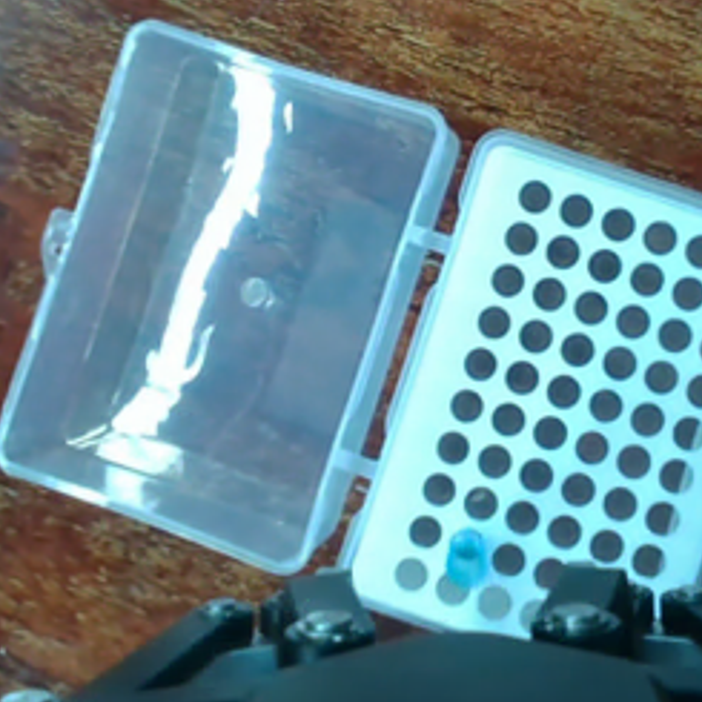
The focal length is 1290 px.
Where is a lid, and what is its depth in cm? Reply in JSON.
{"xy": [233, 270], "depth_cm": 36.2}
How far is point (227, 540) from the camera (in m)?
0.33
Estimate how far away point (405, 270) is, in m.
0.32
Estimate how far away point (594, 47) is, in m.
0.36
